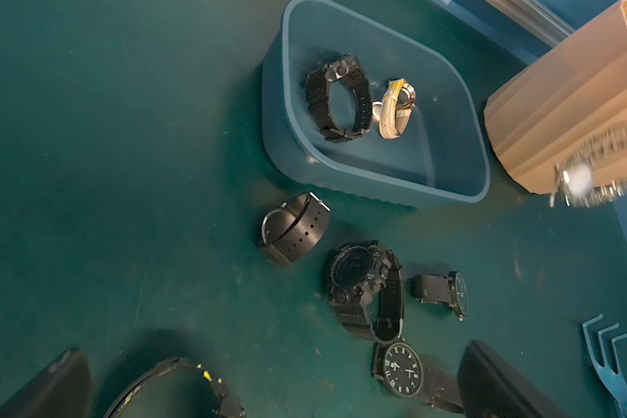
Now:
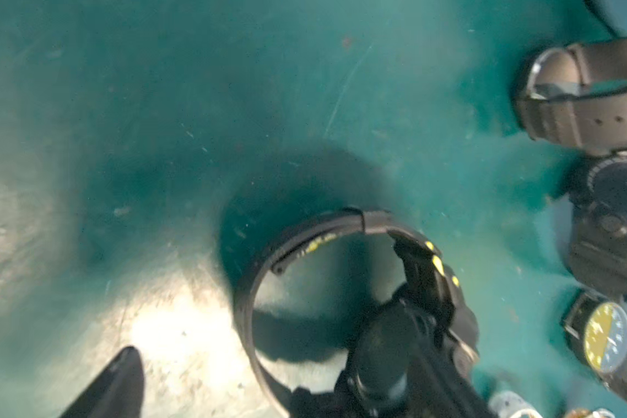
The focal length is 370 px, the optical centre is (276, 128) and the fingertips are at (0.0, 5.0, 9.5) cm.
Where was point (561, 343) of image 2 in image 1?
[381, 389]
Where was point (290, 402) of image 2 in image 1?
out of view
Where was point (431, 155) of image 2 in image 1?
[216, 305]
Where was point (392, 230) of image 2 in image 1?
[177, 367]
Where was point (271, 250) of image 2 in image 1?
[107, 413]
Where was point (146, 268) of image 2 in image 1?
out of view
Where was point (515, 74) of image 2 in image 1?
[255, 234]
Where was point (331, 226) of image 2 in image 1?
[138, 382]
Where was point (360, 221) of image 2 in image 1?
[155, 371]
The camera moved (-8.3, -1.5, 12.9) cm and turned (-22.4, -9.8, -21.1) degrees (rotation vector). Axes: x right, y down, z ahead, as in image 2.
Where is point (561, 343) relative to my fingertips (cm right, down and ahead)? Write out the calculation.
In image 1: (381, 389)
Lens distortion: small
Corrected for the turn = (381, 389) rotated by (22.4, 9.8, 21.1) degrees = (361, 247)
Parallax in x = 361 - 561 = -200 px
Pixels from centre = 361 - 276 = 85 px
Depth = (focal length * move right - pixels from centre * move ahead) / parallax = (370 * (-8.3) - 85 * 12.9) / (-200) = (-3071 - 1096.5) / (-200) = -4167.5 / (-200) = 20.8 cm
Right of the camera ~ 16.1 cm
Down from the camera ~ 11.3 cm
Offset = (right, down, depth) - fingertips = (16.1, 11.3, 20.8) - (0.0, 5.0, 9.5) = (16.1, 6.3, 11.3) cm
Between the fingers? no
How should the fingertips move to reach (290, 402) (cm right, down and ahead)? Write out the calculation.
In image 1: out of view, so can't triangulate
Depth by eye ~ 12.8 cm
Right of the camera ~ 0.5 cm
Down from the camera ~ 8.9 cm
Offset = (right, down, depth) - fingertips = (0.5, 8.9, 12.8) - (0.0, 5.0, 9.5) = (0.5, 3.9, 3.3) cm
Between the fingers? no
